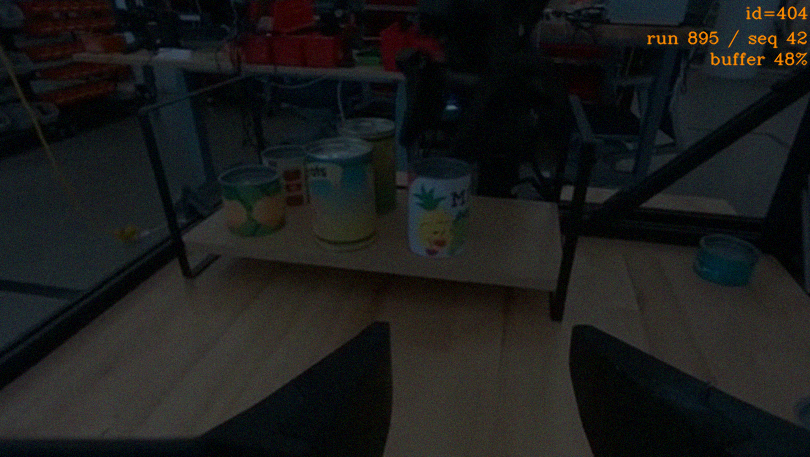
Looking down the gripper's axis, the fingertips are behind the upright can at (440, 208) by 37 centimetres.
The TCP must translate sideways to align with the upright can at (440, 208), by 2 centimetres left.
